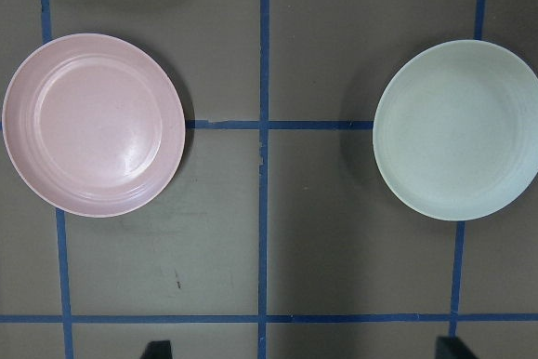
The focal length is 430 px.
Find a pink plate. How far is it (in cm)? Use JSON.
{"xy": [94, 117], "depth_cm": 49.4}
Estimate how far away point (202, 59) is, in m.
0.489
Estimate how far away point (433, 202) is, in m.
0.510
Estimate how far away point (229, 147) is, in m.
0.506
